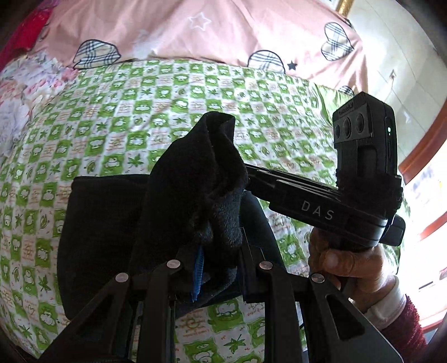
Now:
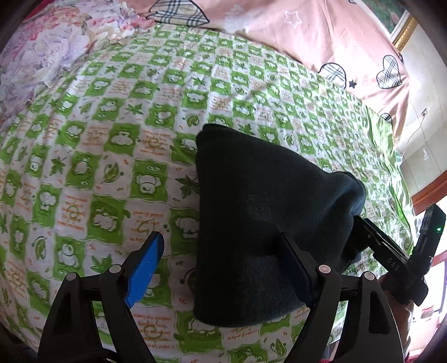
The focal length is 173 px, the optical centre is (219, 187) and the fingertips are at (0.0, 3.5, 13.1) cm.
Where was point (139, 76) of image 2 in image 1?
[60, 136]
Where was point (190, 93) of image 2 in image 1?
[93, 141]
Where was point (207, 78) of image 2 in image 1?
[109, 120]
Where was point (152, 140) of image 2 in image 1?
[63, 192]
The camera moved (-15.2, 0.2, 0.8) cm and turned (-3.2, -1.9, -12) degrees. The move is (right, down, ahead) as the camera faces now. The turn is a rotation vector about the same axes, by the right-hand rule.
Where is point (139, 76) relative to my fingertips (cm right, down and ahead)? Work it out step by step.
Match in image 1: (60, 136)
Lens distortion: too large to triangulate
Depth by eye ≈ 21.4 cm
Right of the camera ≈ -13.0 cm
Down from the camera ≈ -18.1 cm
Offset = (right, down, depth) - fingertips = (-13.0, -18.1, 21.4) - (0.0, 3.5, 13.1) = (-13.0, -21.6, 8.3) cm
Between the fingers? no
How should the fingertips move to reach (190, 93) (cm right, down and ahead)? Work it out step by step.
Match in image 1: (93, 141)
Lens distortion: too large to triangulate
Depth by eye ≈ 23.3 cm
Right of the camera ≈ -4.5 cm
Down from the camera ≈ -14.4 cm
Offset = (right, down, depth) - fingertips = (-4.5, -14.4, 23.3) - (0.0, 3.5, 13.1) = (-4.5, -17.9, 10.2) cm
Between the fingers? no
